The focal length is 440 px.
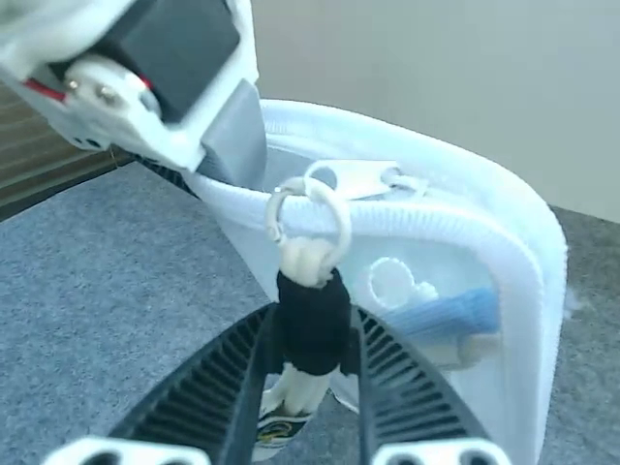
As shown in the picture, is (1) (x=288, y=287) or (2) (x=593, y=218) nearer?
(1) (x=288, y=287)

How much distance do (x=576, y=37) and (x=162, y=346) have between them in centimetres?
43.2

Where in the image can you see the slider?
[354, 178]

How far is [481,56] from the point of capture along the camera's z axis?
0.436 m

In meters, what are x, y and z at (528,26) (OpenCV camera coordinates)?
(0.186, -0.186, 0.395)

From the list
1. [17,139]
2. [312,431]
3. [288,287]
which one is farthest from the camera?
[17,139]

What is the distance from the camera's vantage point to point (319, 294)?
0.117 metres

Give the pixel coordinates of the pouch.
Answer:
[523, 292]

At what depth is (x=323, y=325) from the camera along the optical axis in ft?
0.395

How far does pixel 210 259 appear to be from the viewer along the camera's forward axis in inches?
17.08

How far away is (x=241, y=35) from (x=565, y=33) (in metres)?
0.360

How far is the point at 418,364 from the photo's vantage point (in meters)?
0.103

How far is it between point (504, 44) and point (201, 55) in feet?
1.263

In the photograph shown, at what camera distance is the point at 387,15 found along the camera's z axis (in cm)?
47.9

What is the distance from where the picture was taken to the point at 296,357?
0.125m

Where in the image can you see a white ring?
(310,207)

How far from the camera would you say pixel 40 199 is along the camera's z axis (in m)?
0.596

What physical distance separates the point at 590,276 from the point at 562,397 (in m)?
0.131

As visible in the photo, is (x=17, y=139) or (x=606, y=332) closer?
(x=606, y=332)

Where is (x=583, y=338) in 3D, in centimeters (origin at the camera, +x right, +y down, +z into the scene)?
(18.8, 7.6, 31.5)
